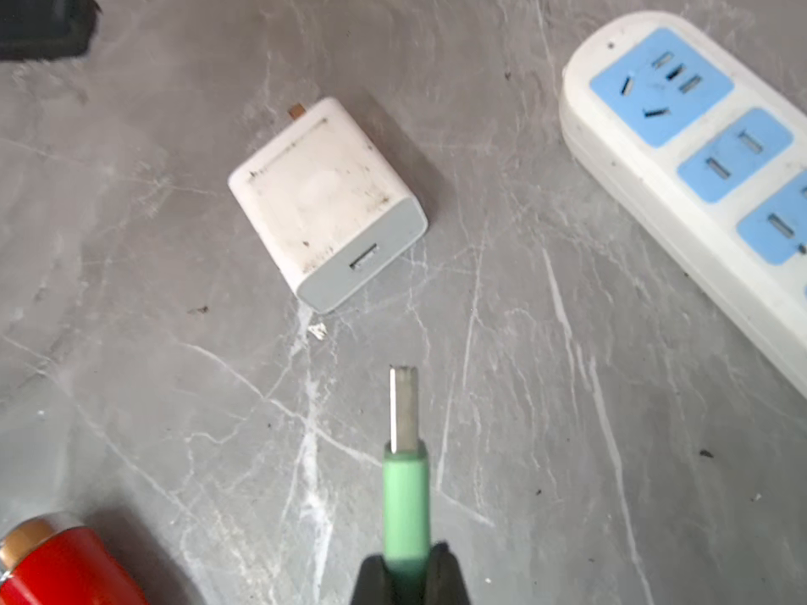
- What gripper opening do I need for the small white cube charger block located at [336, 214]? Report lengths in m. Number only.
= 0.051
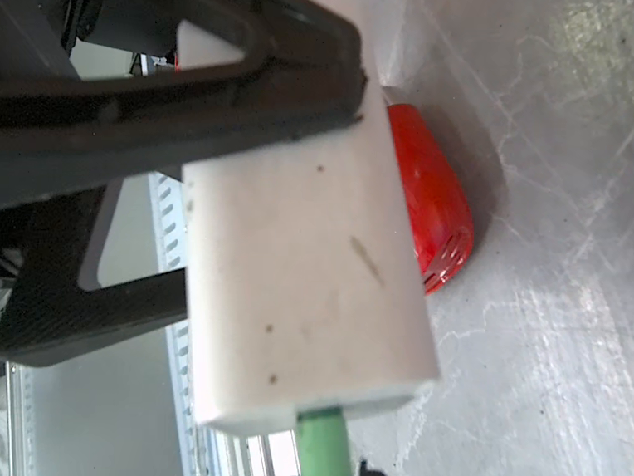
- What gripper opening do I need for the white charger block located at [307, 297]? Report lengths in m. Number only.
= 0.029
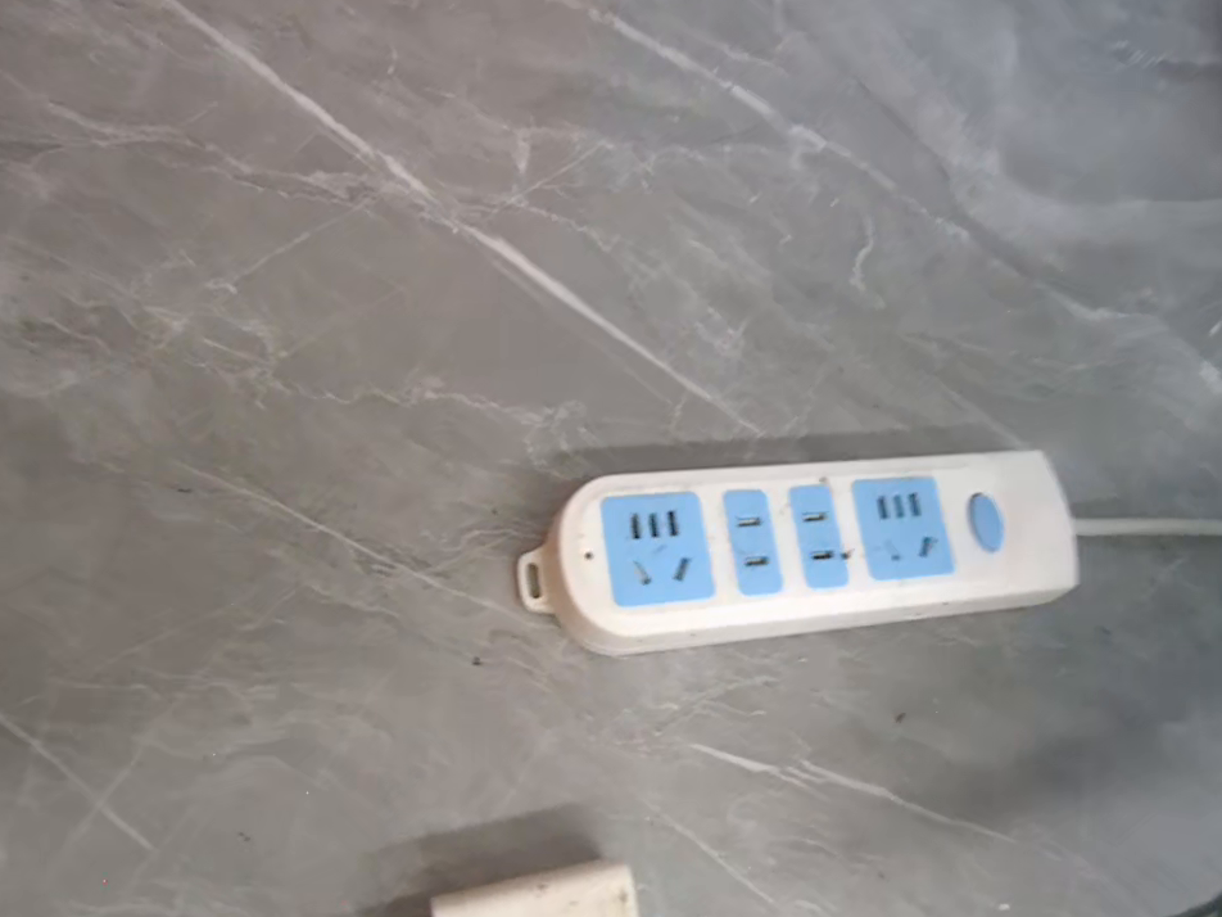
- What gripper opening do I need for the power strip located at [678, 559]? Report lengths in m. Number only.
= 0.053
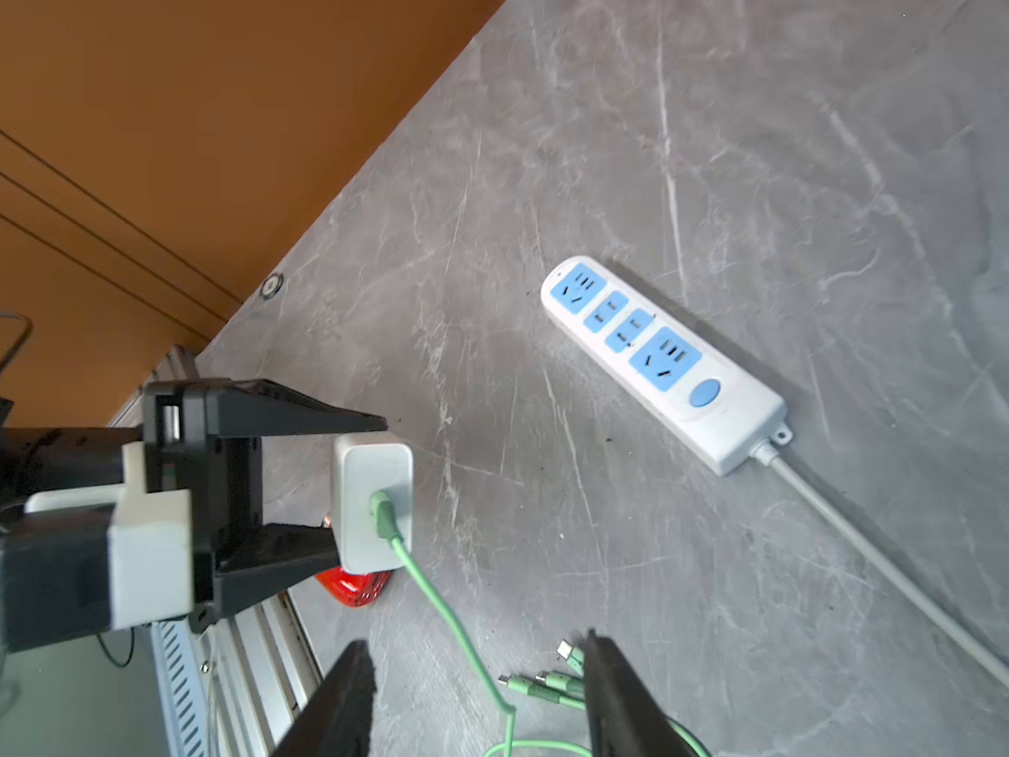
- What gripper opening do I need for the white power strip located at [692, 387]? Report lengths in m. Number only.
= 0.054
